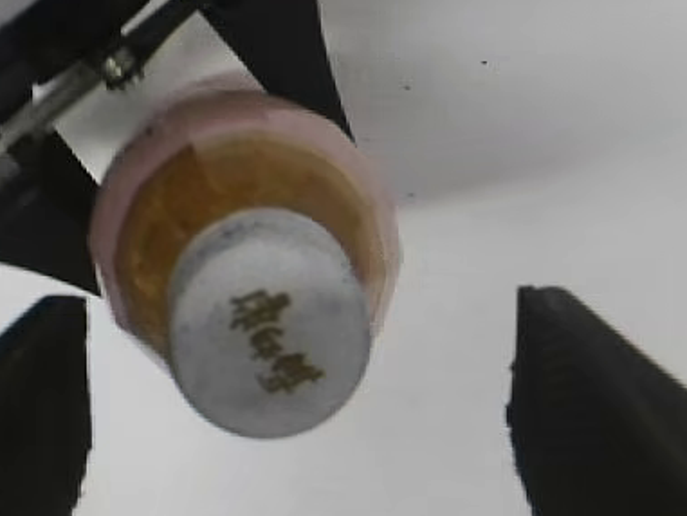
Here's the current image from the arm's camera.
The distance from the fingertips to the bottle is 2 centimetres.
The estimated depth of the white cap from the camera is 11 centimetres.
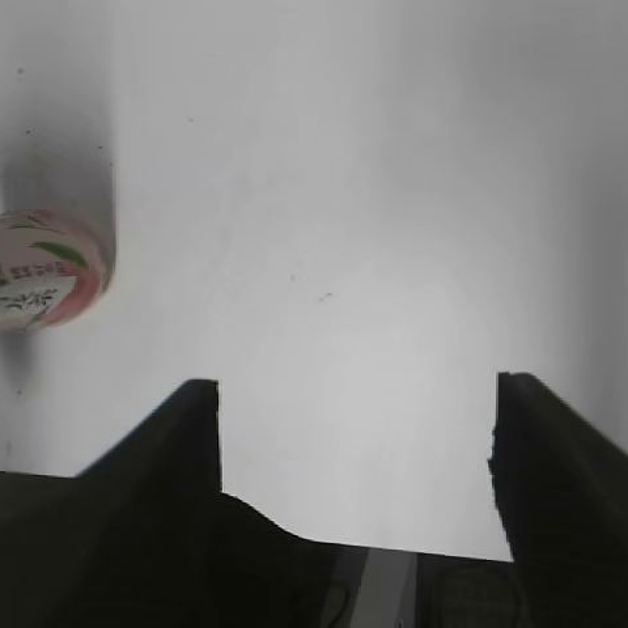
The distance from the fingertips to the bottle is 23 centimetres.
